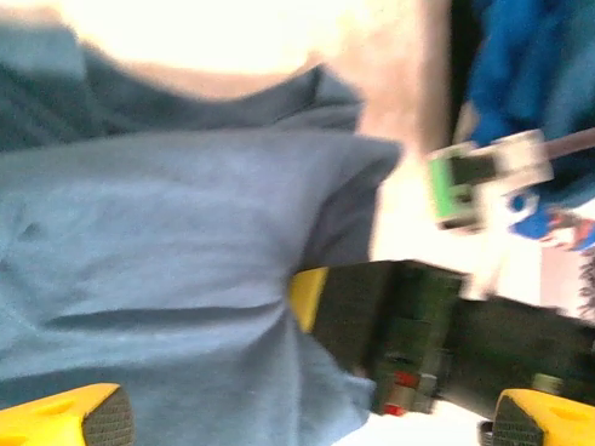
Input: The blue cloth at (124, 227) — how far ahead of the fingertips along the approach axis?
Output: 93 millimeters
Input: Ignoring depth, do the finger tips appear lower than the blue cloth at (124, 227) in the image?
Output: yes
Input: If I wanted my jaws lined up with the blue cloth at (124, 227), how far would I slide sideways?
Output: 71 millimeters left
